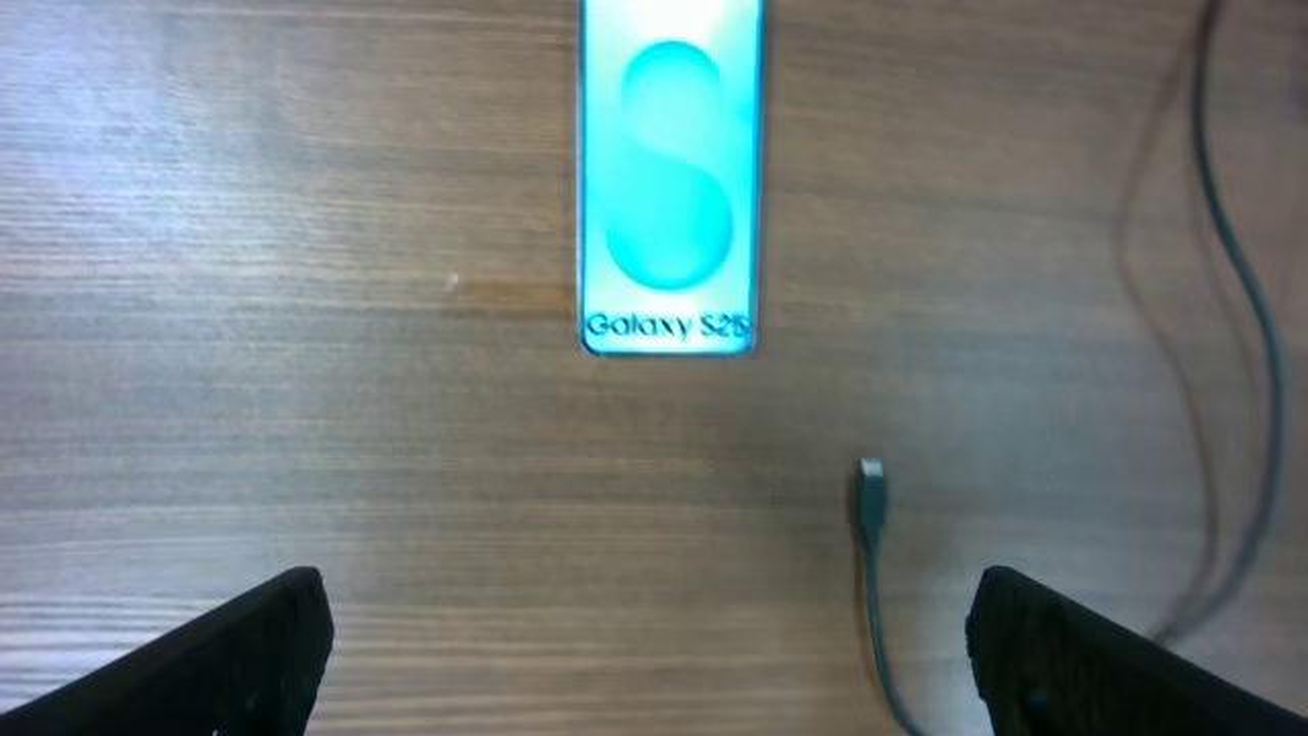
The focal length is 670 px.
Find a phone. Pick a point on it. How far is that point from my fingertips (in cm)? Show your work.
Where the fingertips would meet: at (648, 604), depth ≈ 9.5 cm
Phone: at (669, 111), depth ≈ 25.4 cm
Ahead = object depth − fingertip depth = 25.4 − 9.5 = 15.9 cm
Right of the fingertips ≈ 0.6 cm
Down from the fingertips ≈ -13.3 cm
Total distance = √(ahead² + right² + down²) = √(15.9² + 0.6² + (-13.3)²) = 20.7 cm
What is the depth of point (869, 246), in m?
0.28
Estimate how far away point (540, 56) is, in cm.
25.3
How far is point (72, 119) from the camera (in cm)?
23.7
